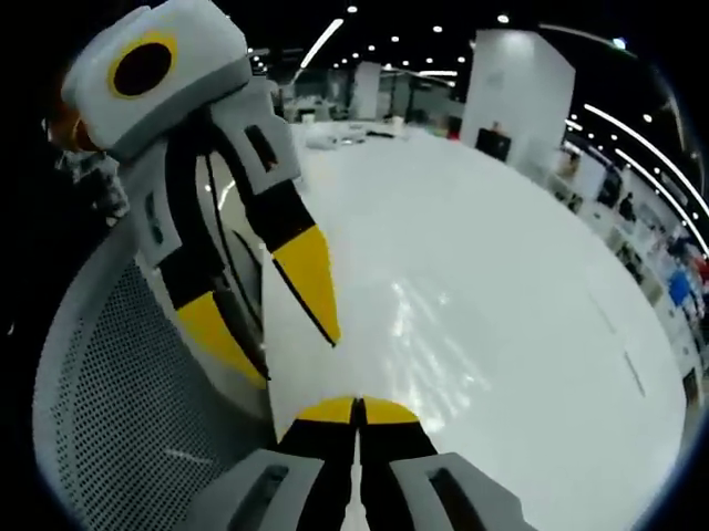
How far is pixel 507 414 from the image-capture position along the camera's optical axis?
6.66 inches

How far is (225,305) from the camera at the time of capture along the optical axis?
9.2 centimetres

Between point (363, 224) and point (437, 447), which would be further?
point (363, 224)

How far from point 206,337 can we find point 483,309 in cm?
28.9

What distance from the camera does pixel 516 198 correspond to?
60.0 centimetres

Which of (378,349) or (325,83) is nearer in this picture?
(378,349)

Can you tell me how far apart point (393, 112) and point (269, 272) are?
229.82 inches

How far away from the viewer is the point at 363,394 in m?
0.19

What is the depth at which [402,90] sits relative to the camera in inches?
156.30

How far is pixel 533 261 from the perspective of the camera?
354 millimetres

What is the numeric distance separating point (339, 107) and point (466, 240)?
5.68 metres

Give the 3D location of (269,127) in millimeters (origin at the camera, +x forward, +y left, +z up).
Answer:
(79, 37, 65)

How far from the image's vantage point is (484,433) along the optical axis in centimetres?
15.8

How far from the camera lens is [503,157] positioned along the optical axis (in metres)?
1.90

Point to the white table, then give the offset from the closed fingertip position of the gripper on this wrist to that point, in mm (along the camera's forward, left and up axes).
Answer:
[521, 243], offset (265, -329, 133)

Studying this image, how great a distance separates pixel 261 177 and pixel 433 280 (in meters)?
0.26

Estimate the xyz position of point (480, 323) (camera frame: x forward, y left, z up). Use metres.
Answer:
(0.249, -0.148, -0.050)

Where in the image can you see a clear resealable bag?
[427, 343]
